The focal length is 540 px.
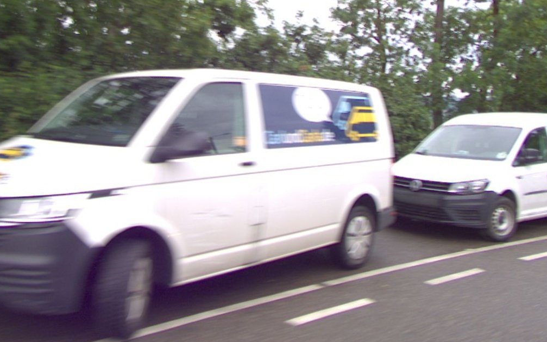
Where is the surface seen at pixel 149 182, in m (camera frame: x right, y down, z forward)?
(-0.88, 0.08, 3.75)

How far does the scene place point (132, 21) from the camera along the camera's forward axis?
9.73m

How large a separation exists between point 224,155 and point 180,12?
7.32 meters

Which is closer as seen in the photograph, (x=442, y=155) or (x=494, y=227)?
(x=494, y=227)

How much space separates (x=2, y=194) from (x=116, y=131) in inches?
35.3

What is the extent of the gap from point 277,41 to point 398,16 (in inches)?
308

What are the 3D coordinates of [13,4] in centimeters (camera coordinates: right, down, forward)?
(-363, -224, 701)

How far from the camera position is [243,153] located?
177 inches

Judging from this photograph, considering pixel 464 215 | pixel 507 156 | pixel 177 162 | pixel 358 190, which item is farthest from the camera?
pixel 507 156

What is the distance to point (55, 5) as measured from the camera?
8963mm

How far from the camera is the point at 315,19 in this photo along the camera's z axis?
12.1m

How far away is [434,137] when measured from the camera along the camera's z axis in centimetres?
953

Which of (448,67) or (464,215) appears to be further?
(448,67)

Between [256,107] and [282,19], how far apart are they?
823cm

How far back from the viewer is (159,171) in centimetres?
382

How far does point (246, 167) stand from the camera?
177 inches

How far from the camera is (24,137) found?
13.5 ft

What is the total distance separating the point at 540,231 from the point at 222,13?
653 centimetres

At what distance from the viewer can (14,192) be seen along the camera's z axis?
3.31 m

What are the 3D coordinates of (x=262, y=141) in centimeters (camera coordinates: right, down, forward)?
(-11, -25, 469)

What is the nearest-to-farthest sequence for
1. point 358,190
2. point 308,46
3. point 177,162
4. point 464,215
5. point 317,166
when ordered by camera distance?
point 177,162, point 317,166, point 358,190, point 464,215, point 308,46

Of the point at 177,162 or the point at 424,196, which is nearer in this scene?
the point at 177,162

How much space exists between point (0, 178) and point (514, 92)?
18.0 m
